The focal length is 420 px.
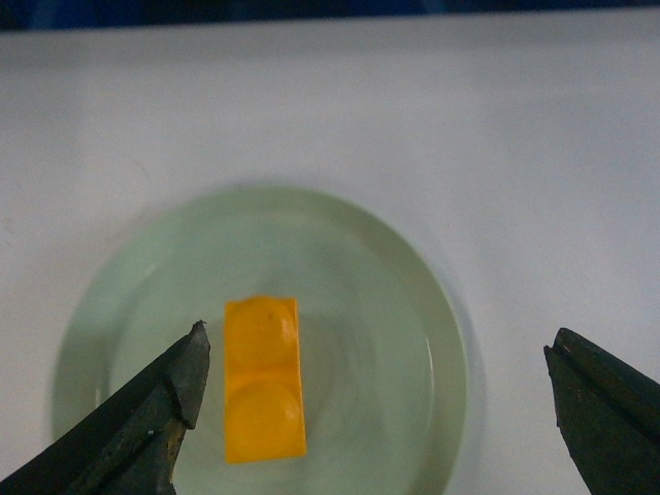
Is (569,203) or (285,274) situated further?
(569,203)

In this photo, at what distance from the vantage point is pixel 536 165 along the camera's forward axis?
25.8 centimetres

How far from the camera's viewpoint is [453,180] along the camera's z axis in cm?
24.7

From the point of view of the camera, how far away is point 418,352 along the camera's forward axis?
20.1 centimetres

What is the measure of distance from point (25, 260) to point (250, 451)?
159mm

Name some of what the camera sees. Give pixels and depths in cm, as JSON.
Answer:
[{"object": "green plate", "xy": [413, 341], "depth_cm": 20.2}, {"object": "yellow block", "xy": [265, 381], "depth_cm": 14.5}]

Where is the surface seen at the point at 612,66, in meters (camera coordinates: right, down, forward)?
(0.197, -0.138, 0.298)

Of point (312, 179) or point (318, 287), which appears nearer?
point (318, 287)

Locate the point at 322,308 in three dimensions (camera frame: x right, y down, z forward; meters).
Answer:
(-0.008, 0.026, 0.207)

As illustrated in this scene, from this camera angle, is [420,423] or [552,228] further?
[552,228]

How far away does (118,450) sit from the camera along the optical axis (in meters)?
0.067

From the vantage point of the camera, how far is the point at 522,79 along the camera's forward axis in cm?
28.5

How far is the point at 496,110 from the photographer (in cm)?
27.2

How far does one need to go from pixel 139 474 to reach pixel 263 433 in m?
0.069

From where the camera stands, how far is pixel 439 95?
271 mm

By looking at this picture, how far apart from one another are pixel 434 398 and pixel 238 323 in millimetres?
100

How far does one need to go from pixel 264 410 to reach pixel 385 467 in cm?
7.6

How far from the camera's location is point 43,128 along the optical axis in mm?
237
